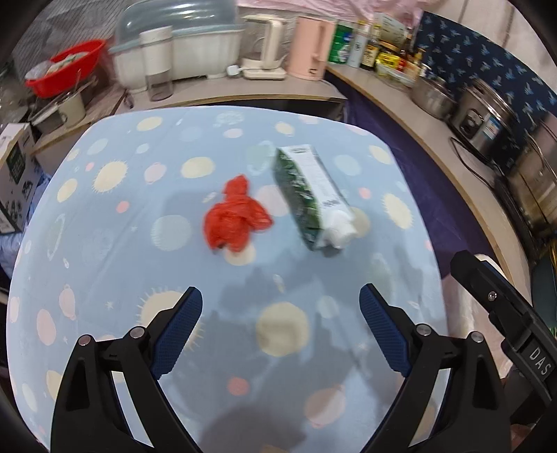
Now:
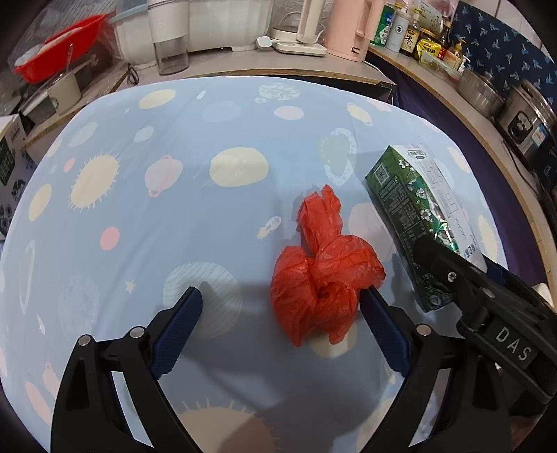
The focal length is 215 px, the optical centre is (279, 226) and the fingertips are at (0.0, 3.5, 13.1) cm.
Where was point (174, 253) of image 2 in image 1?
[159, 211]
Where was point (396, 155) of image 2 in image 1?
[280, 152]
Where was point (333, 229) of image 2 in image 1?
[238, 194]
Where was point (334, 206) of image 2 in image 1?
[241, 184]
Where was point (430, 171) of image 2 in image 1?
[305, 159]
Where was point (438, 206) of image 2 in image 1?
[304, 178]
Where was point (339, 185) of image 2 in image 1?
[255, 175]
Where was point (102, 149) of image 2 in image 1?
[114, 157]
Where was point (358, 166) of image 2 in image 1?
[271, 163]
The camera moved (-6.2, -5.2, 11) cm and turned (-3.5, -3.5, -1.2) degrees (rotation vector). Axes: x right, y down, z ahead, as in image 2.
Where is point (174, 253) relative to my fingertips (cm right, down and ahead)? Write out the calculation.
Match in image 1: (159, 211)
Lens distortion: too large to triangulate
Estimated depth ≈ 12.4 cm
Right of the camera ≈ -6.6 cm
Down from the camera ≈ 1.7 cm
From the fingertips = (right, down, depth) - fingertips = (-6.6, 1.7, 12.4) - (0.0, 3.5, 13.1) = (-6.6, -1.8, -0.7) cm
Between the fingers? no
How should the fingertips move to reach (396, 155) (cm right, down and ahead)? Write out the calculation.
Match in image 1: (280, 152)
Lens distortion: too large to triangulate
Estimated depth ≈ 12.9 cm
Right of the camera ≈ 8.2 cm
Down from the camera ≈ -5.0 cm
From the fingertips = (right, down, depth) - fingertips = (8.2, -5.0, 12.9) - (0.0, 3.5, 13.1) = (8.2, -8.5, -0.2) cm
Between the fingers? no
